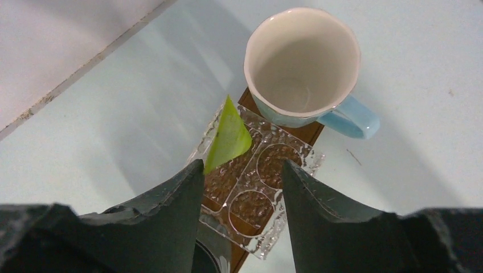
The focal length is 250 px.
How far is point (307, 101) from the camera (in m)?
0.275
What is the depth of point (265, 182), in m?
0.205
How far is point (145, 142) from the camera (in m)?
0.325
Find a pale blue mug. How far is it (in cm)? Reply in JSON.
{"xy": [301, 66], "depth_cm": 24.4}
